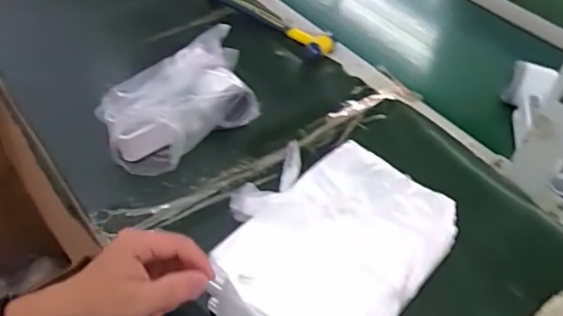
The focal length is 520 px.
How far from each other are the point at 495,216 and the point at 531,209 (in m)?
0.048

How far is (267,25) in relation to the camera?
794 millimetres

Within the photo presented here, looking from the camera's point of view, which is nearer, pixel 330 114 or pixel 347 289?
pixel 347 289

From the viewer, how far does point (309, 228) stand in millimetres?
487

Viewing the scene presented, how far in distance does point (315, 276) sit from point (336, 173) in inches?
4.97

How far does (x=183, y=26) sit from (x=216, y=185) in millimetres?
316

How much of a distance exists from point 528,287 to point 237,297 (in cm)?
28.3

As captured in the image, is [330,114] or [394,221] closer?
[394,221]

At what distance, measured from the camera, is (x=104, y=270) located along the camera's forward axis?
0.408m

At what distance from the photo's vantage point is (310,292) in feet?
1.479

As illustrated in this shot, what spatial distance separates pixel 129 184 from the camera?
1.896 feet

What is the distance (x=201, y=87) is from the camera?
2.002 ft

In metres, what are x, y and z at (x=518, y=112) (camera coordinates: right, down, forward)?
(0.310, -0.060, 0.689)

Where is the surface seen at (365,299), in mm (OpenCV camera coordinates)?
(73, 123, 455)

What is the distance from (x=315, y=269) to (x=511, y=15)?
0.672 metres

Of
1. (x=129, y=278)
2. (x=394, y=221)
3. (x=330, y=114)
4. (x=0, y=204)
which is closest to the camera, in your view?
(x=129, y=278)

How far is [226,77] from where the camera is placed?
2.047 ft

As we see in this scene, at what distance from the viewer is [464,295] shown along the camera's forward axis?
494 millimetres

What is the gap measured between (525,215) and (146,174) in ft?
1.362

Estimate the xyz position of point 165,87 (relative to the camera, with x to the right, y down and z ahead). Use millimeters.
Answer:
(-135, -82, 604)

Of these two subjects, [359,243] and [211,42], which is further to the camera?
[211,42]

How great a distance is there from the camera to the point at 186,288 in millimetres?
406

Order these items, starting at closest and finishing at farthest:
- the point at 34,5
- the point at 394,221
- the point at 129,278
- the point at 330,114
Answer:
the point at 129,278, the point at 394,221, the point at 330,114, the point at 34,5
